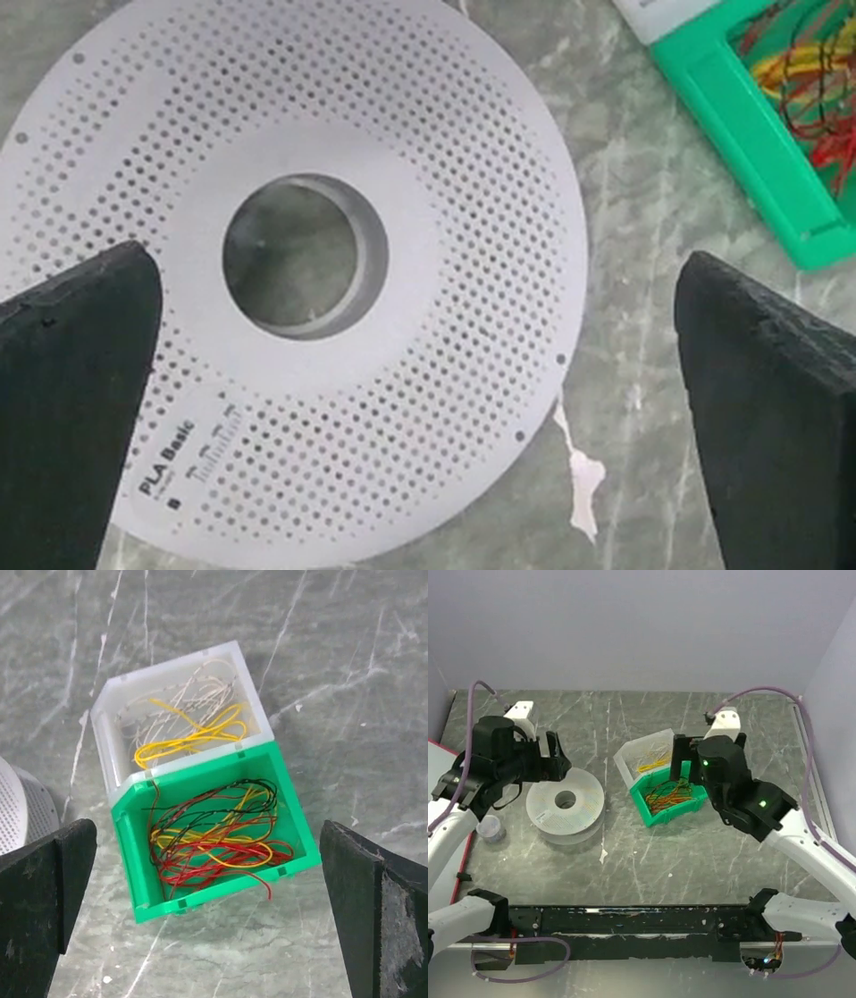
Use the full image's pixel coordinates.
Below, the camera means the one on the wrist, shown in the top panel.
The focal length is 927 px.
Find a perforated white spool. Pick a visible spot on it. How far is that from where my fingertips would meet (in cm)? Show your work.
Where the fingertips would meet: at (413, 260), depth: about 14.9 cm
Perforated white spool: at (443, 127), depth: about 32.2 cm
Forward = object depth - fingertip depth = 32.2 - 14.9 = 17.3 cm
Right of the fingertips: about 0.4 cm
Down from the fingertips: about -2.6 cm
Straight-line distance = sqrt(forward^2 + right^2 + down^2) = sqrt(17.3^2 + 0.4^2 + (-2.6)^2) = 17.5 cm
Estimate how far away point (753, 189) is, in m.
0.40
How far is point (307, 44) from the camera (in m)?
0.31
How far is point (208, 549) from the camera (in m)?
0.29
